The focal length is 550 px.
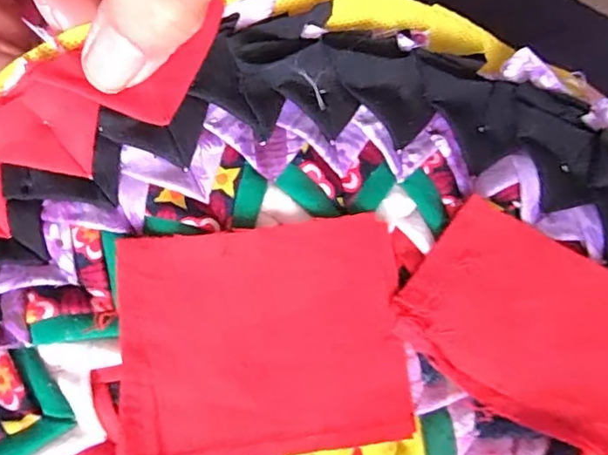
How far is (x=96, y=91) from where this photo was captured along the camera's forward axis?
13.7 centimetres

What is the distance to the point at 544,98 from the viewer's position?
0.167 m

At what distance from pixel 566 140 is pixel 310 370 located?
0.324 feet

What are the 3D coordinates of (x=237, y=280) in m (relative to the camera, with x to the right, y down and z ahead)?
(-0.018, 0.013, 0.144)

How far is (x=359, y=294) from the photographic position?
0.151 m

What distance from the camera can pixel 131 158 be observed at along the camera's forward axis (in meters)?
0.143

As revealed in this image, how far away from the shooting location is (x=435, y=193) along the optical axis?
16.3cm

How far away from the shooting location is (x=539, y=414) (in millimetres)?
153

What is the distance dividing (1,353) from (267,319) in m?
0.066

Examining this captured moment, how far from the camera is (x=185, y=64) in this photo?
14.1cm

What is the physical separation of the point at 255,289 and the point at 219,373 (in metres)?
0.022

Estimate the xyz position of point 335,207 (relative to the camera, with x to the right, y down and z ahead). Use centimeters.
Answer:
(0.8, -0.6, 15.6)

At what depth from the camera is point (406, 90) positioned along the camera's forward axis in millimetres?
165

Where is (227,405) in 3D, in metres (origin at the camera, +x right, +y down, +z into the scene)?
(-0.020, 0.042, 0.140)

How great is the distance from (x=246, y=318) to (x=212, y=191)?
0.034 m

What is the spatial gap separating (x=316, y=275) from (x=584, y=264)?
0.243ft

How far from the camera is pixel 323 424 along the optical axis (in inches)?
5.71

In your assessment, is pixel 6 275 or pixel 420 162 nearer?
pixel 6 275

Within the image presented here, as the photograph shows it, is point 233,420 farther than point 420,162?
No

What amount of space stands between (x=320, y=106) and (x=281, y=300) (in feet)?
0.179
